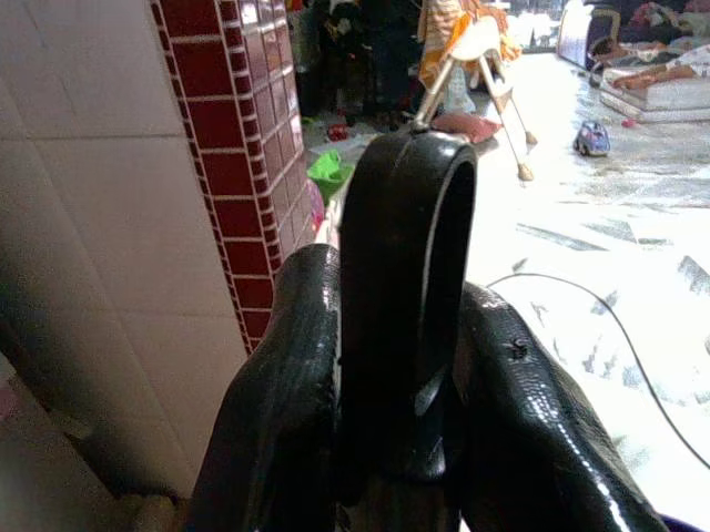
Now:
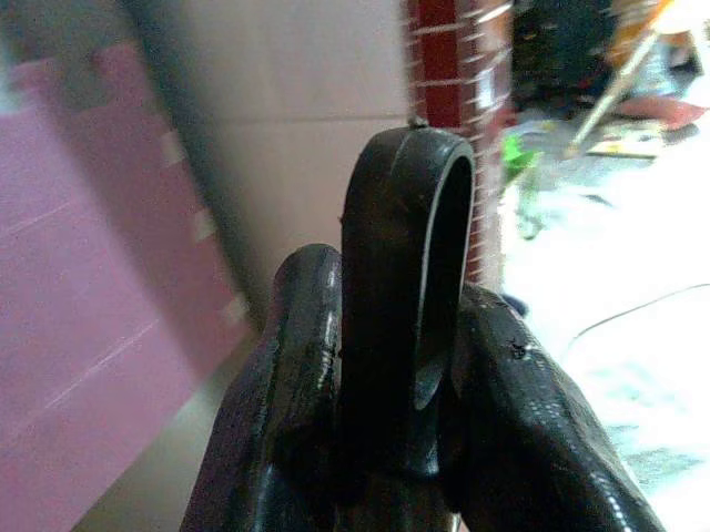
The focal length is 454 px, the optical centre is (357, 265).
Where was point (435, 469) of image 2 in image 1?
moved
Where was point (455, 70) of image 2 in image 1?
[225, 84]
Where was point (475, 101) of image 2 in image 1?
[250, 119]
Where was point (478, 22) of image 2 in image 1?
[241, 35]
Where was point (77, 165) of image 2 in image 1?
out of view
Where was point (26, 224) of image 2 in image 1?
out of view
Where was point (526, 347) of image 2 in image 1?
on the gripper
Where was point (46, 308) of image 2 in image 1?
out of view
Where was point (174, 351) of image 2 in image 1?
out of view
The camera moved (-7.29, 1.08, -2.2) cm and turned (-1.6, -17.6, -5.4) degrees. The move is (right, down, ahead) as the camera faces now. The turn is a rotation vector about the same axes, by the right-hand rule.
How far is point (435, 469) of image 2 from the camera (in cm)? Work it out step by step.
Same point in image 1: it moved, so can't triangulate
Depth ≈ 6.4 cm
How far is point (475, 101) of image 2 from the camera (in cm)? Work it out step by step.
Same point in image 1: (250, 119)
Lens distortion: small
Corrected for the turn = (250, 119) rotated by (1.6, 17.6, 5.4) degrees = (406, 105)
Disparity in x = 406 − 475 = -69 px
Pixels from centre = 406 − 357 = 49 px
Depth = (focal length × move right − pixels from centre × move ahead) ÷ disparity = (454 × (-7.29) − 49 × (-2.2)) ÷ (-69) = (-3309.66 − (-107.8)) ÷ (-69) = -3201.86 ÷ (-69) = 46.4 cm
